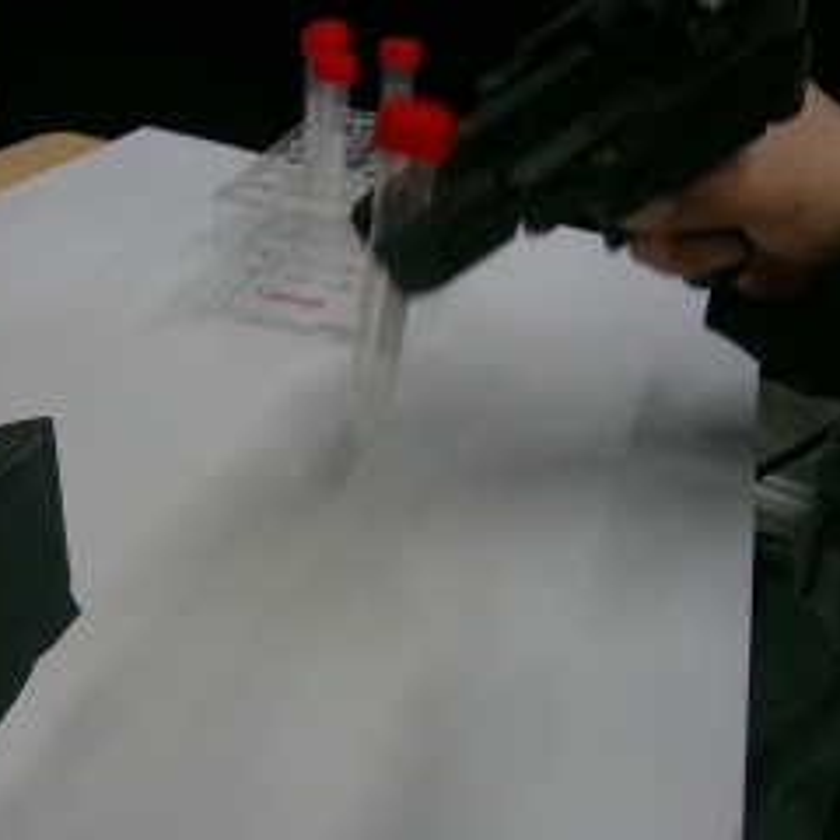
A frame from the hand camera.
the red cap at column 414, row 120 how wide About 1.9 cm
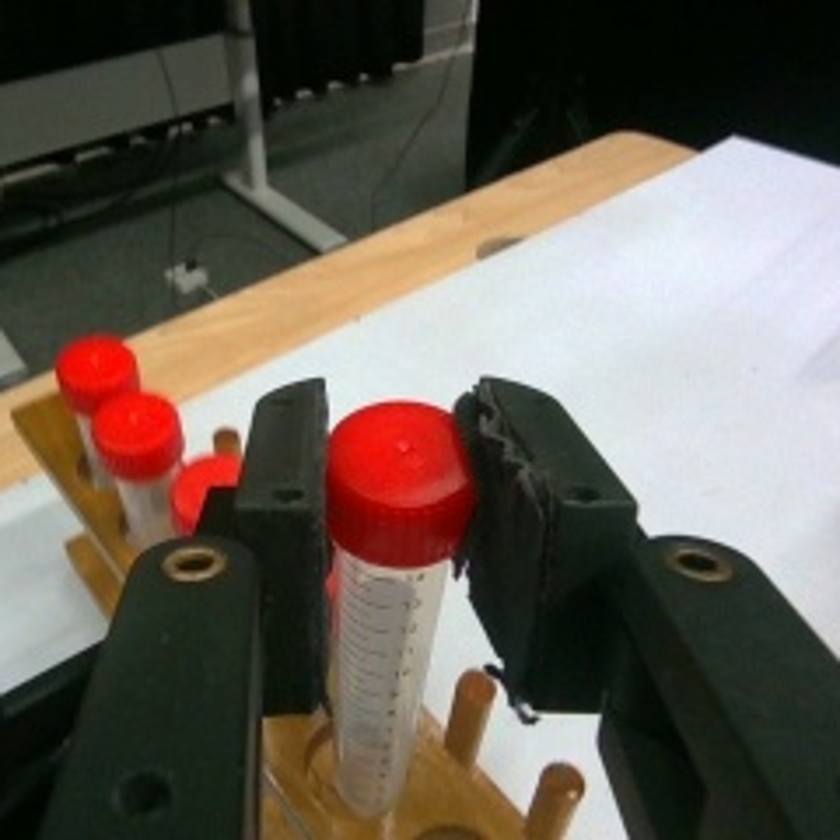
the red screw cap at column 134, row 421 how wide About 2.0 cm
